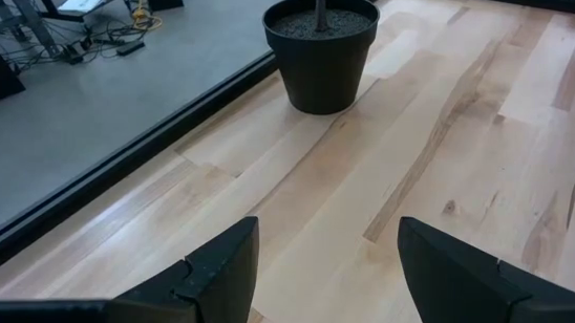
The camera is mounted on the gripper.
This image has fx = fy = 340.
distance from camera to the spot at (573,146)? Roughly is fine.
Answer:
Around 0.32 m.
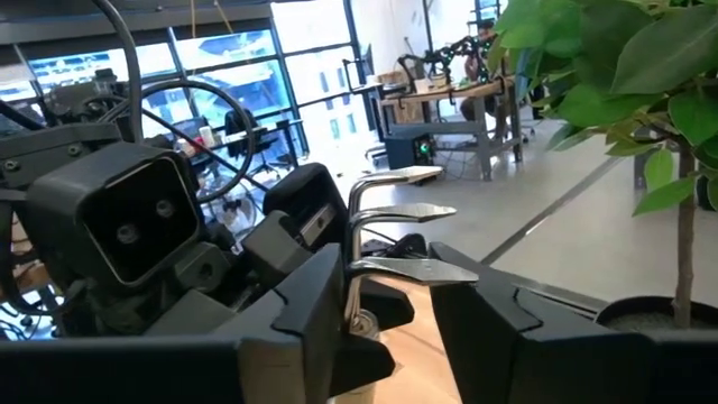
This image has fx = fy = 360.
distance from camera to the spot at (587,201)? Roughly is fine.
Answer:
Around 2.68 m.
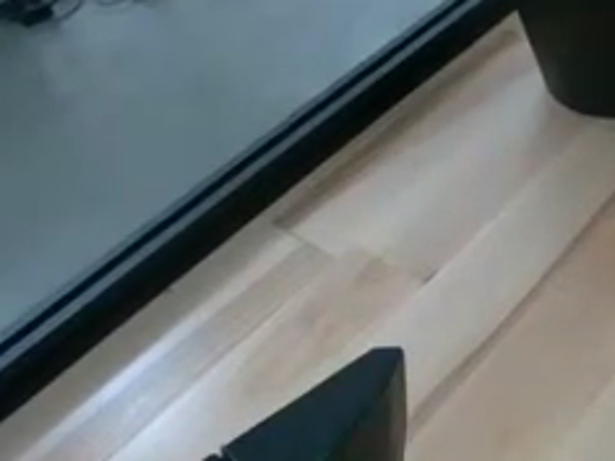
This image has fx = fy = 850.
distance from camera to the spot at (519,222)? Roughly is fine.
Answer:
Around 0.34 m.
